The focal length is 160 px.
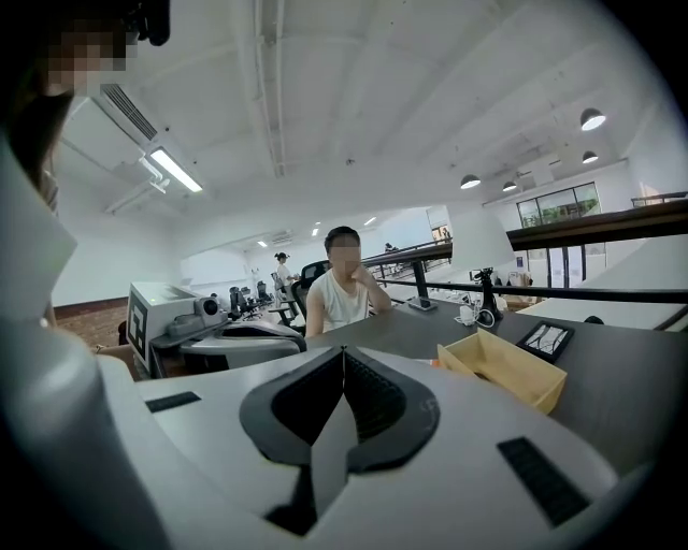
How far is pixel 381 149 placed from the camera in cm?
312.5

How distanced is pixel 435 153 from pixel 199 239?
6.058m

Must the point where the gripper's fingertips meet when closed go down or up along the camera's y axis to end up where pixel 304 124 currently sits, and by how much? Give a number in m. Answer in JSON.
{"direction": "up", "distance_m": 2.426}

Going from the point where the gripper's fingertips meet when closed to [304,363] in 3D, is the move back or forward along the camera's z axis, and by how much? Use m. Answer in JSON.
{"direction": "back", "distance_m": 0.026}

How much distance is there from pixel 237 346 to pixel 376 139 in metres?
3.875

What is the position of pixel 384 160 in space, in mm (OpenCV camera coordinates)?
(928, -2608, 3381)

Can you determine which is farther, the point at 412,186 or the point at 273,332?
the point at 412,186

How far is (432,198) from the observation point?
3.794 meters

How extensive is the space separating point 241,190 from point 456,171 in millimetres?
5654

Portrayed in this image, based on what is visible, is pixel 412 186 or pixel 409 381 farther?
pixel 412 186

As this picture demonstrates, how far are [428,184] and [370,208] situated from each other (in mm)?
1825

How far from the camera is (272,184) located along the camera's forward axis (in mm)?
3093

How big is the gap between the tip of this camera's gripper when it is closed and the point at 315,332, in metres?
0.844

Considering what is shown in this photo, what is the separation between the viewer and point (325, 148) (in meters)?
2.781

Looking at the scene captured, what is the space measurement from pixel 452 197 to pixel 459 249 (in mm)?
4845

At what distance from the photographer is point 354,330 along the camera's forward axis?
0.692 m

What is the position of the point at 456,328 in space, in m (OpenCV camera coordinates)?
(0.366, 0.190, 0.460)

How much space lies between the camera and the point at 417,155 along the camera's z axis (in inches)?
135.40

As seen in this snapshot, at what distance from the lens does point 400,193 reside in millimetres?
3610

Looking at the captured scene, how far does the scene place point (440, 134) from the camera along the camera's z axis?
2675 millimetres

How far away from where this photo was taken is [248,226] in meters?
3.165

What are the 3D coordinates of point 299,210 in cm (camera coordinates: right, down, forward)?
(-97.5, -129.7, 329.9)

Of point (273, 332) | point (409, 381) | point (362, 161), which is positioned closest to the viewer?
point (409, 381)

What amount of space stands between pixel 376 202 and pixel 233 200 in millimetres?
3197

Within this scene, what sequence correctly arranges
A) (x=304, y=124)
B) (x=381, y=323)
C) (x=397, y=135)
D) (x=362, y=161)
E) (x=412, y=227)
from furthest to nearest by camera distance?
1. (x=412, y=227)
2. (x=362, y=161)
3. (x=397, y=135)
4. (x=304, y=124)
5. (x=381, y=323)

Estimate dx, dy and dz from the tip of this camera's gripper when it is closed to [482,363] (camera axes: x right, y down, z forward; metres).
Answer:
(0.314, 0.156, 0.165)
